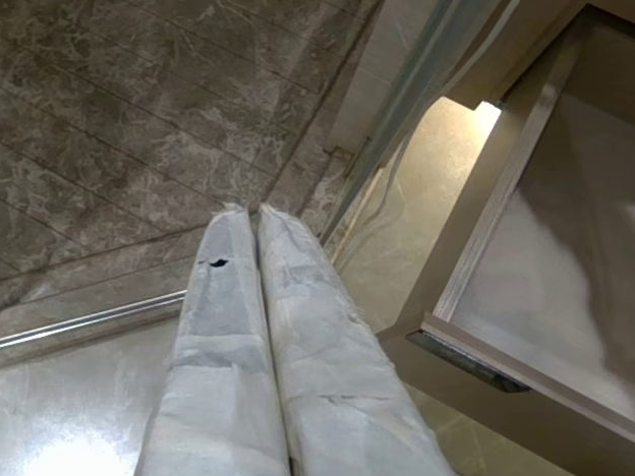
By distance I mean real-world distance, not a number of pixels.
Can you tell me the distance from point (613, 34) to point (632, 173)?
174 mm

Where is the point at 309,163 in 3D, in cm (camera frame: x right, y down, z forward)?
(-1.7, -10.4, 94.8)

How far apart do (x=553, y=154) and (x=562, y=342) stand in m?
0.203

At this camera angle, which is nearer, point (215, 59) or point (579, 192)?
point (579, 192)

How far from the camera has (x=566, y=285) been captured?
75.2 centimetres

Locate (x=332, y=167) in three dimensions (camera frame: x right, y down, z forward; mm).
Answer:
(14, -95, 916)

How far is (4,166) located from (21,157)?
0.027 metres

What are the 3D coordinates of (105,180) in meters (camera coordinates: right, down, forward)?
(-0.293, -0.080, 0.882)

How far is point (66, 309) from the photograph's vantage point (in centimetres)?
81.4

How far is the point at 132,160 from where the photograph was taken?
35.31 inches

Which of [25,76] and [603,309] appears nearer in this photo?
[603,309]

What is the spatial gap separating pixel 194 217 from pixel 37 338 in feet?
0.860

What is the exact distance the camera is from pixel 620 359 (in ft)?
2.446

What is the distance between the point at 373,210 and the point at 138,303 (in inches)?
13.74

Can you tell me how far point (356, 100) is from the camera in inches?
31.99

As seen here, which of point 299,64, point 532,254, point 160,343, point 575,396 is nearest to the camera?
point 575,396

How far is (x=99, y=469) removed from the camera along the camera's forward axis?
0.801 metres

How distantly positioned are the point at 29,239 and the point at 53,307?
106 mm

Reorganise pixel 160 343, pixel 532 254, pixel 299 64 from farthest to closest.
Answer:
pixel 299 64
pixel 160 343
pixel 532 254

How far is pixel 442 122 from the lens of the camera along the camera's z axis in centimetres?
101.0

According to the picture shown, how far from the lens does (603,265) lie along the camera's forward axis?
76.4cm

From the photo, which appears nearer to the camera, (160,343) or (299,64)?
(160,343)

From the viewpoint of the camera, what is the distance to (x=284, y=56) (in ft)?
3.224
